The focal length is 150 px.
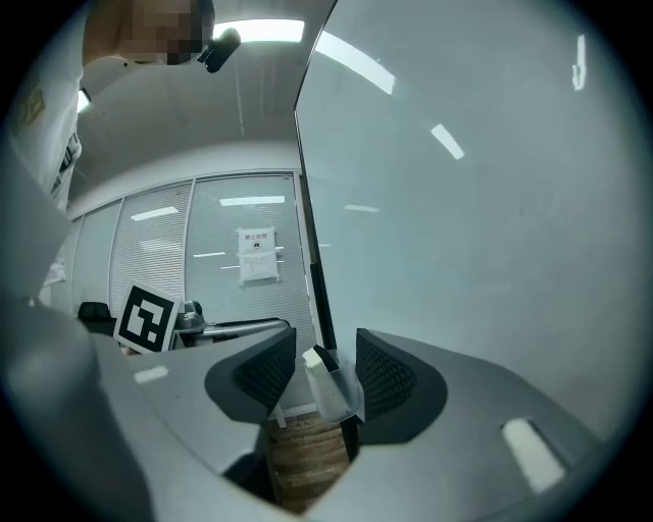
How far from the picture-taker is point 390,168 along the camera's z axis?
12.3 centimetres

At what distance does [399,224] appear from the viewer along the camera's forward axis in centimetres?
12.6

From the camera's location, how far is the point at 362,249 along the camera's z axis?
0.18 metres

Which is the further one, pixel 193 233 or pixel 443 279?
pixel 193 233

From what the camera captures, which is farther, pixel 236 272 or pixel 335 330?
pixel 236 272

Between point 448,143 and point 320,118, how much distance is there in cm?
26.8

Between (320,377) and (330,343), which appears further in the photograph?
(330,343)

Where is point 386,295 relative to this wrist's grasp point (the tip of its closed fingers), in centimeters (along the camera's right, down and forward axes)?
(6.7, -1.6, 4.3)

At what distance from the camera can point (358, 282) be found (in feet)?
0.64

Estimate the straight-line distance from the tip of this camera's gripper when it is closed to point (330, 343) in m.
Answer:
0.21

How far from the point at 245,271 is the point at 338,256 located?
116.4 cm

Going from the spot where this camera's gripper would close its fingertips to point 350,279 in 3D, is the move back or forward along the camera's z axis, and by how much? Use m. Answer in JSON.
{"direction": "forward", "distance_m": 0.105}

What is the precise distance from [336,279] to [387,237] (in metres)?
0.13

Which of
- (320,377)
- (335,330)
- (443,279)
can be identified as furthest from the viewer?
(335,330)

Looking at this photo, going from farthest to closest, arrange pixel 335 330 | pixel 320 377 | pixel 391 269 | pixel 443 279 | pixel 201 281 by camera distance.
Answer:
pixel 201 281 → pixel 335 330 → pixel 320 377 → pixel 391 269 → pixel 443 279

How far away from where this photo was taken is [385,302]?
0.495 feet

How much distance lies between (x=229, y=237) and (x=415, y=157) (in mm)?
1443

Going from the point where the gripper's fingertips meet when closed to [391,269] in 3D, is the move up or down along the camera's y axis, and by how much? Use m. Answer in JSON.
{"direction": "up", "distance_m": 0.042}

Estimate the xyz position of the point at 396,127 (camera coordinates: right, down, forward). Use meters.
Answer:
(0.061, -0.116, 0.105)

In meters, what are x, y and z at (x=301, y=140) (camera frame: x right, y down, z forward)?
(-0.071, -0.326, 0.361)

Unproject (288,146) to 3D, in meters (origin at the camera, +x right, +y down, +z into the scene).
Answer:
(-0.470, -1.352, 1.586)

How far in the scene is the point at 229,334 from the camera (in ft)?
0.42

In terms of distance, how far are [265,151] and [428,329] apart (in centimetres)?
204.4

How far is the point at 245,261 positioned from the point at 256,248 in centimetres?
14.6

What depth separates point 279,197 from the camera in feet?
4.66

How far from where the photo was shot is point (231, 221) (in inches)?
48.59

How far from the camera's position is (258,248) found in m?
1.24
